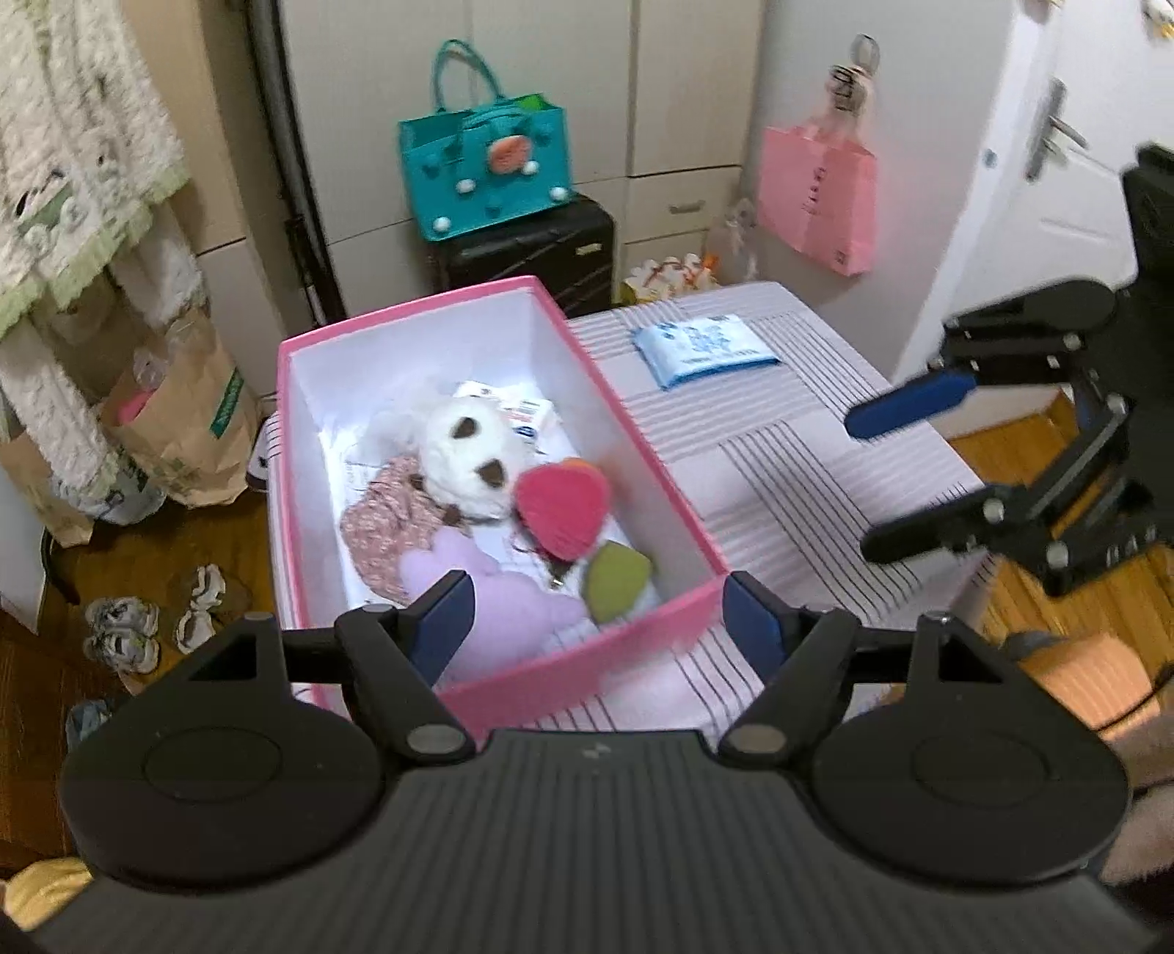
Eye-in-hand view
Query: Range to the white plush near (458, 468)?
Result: 0.345 m
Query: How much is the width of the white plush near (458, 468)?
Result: 0.071 m
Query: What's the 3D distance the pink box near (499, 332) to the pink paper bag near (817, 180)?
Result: 0.906 m
